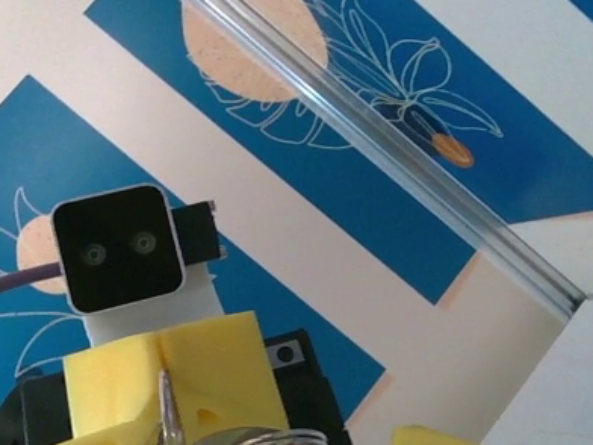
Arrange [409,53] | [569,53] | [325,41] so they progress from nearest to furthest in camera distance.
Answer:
[569,53]
[409,53]
[325,41]

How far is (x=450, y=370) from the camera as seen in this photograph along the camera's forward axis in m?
0.817

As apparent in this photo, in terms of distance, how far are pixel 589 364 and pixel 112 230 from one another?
2.088 ft

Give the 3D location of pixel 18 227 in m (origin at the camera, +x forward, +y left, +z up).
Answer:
(0.752, 0.360, -0.007)

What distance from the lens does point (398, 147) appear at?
808 millimetres

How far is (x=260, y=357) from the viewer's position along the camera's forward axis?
5.55 inches

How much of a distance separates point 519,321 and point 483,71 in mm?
413

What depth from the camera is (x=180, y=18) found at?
31.87 inches

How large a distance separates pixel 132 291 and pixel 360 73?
22.97 inches

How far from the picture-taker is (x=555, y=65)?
1.619 ft

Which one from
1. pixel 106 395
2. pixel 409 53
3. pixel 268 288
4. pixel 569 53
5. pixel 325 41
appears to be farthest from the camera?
pixel 268 288

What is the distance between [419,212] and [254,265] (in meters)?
0.240

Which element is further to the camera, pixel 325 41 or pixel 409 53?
pixel 325 41

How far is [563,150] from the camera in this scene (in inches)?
22.97

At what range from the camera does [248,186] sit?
801 mm

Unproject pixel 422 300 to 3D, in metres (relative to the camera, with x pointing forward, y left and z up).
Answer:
(0.821, -0.172, -0.107)

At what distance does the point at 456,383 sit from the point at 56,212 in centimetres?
71.8

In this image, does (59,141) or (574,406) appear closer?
(574,406)

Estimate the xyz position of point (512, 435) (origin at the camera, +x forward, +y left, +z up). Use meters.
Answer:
(0.701, -0.253, -0.250)

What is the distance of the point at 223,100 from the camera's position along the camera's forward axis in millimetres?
807

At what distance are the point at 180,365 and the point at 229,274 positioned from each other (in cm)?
66.9

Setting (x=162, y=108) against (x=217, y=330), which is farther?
(x=162, y=108)

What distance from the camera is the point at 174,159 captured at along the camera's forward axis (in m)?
0.791
